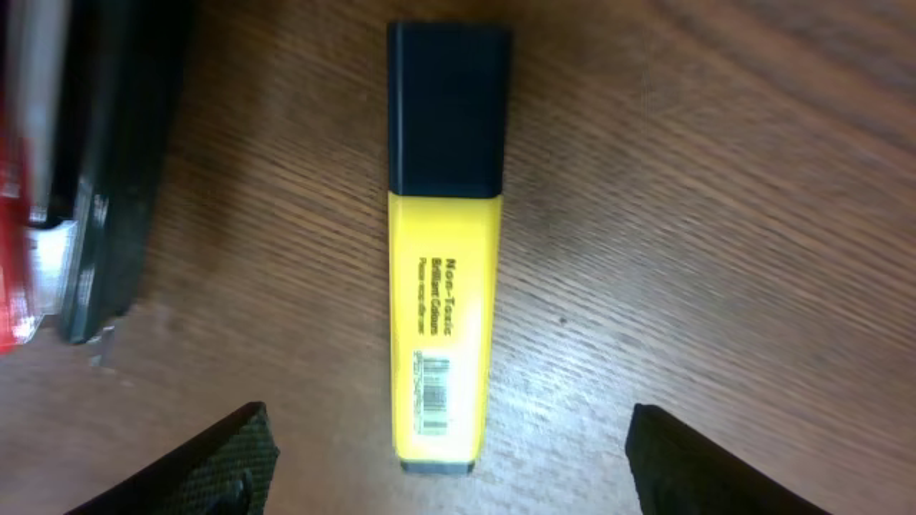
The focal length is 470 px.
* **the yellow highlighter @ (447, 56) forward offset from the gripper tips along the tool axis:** 2.2 cm.
